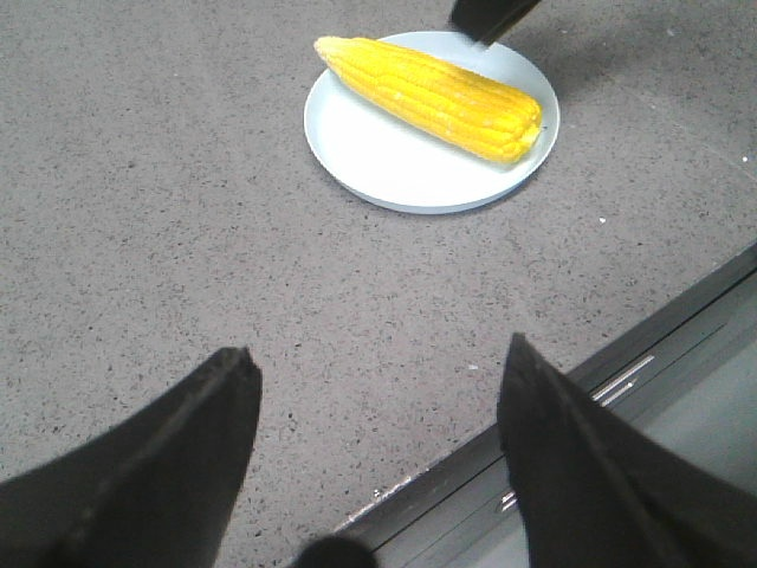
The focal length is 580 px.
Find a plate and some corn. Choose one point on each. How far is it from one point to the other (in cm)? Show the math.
Plate: pixel (393, 165), depth ≈ 40.8 cm
Corn: pixel (481, 115), depth ≈ 37.8 cm
Gap across the image ≈ 6.3 cm
Depth gap = 40.8 - 37.8 = 3.0 cm
Total distance = √(gap across the image² + depth gap²) = √(6.3² + 3.0²) = 7.0 cm
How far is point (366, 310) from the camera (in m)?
0.35
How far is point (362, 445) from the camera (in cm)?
30.3
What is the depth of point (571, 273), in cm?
35.5
